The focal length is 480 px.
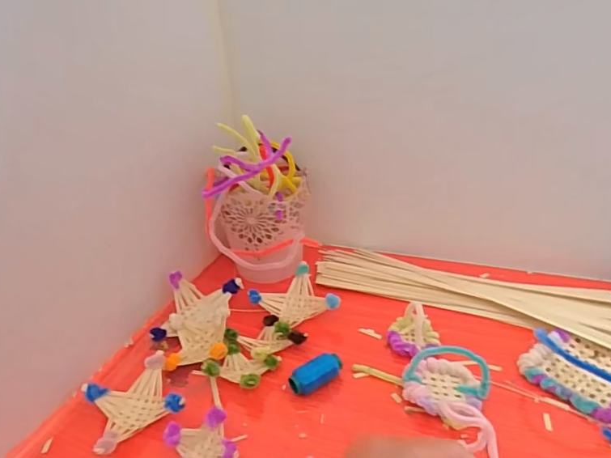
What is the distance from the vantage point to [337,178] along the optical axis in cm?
73.0

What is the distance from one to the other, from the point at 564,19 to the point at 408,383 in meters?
0.47

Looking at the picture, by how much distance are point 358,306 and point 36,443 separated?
0.37 metres

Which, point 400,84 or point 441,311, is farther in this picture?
point 400,84

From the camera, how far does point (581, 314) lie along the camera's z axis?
0.55m

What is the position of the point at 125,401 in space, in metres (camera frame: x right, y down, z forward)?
(-0.182, 0.175, 0.470)

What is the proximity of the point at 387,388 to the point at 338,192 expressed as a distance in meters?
0.34

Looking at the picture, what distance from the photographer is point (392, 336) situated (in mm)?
525

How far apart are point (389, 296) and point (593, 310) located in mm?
219

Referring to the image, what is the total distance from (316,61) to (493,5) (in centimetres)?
23.2

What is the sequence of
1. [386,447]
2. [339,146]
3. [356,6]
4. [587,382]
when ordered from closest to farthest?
[386,447]
[587,382]
[356,6]
[339,146]

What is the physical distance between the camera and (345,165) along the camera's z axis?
28.61 inches

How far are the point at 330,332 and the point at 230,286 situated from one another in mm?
137

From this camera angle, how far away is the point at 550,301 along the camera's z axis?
1.873 ft

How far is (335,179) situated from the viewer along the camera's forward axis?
0.73 metres

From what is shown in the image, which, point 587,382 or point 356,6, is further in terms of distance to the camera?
point 356,6

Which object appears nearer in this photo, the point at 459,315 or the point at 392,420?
the point at 392,420

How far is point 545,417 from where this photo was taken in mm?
441

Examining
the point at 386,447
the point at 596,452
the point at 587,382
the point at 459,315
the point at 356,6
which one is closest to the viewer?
the point at 386,447

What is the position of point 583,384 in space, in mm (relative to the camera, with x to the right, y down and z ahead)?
(260, 147, 468)

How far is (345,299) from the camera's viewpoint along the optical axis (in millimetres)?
589

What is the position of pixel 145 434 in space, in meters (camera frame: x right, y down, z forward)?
(-0.155, 0.199, 0.450)

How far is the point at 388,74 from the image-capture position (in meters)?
0.69
